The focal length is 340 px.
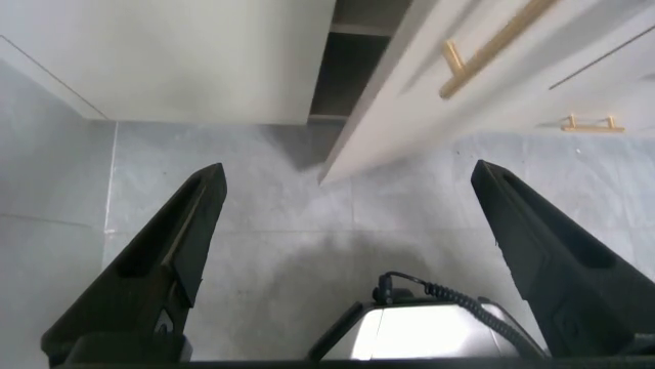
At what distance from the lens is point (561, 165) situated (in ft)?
3.007

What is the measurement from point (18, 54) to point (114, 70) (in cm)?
10.9

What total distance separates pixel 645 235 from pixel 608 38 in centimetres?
80.1

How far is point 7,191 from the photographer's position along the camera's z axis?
0.459 m

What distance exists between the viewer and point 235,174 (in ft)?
2.551

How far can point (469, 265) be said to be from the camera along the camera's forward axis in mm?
821

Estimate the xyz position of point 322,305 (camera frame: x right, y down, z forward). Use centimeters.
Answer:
(-0.8, 26.9, 75.0)

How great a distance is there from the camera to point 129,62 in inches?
17.05

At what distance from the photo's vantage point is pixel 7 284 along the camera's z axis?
0.459m

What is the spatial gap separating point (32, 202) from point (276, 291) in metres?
0.464

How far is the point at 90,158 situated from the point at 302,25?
523mm

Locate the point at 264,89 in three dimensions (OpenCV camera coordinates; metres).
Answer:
(-0.097, -0.152, 0.521)

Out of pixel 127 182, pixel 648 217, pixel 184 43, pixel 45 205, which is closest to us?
pixel 184 43

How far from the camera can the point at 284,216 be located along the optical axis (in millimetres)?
779

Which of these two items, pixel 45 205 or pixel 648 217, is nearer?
pixel 45 205

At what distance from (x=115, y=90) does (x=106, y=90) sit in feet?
0.042

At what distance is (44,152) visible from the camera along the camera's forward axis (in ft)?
1.721

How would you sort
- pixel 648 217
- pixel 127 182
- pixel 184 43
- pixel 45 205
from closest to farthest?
pixel 184 43, pixel 45 205, pixel 127 182, pixel 648 217

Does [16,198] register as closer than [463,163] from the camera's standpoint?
Yes

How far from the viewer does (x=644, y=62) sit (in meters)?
0.499

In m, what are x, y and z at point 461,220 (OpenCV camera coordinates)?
(0.340, 0.086, 0.840)

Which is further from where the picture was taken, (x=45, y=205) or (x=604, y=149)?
(x=604, y=149)

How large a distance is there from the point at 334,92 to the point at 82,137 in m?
0.496
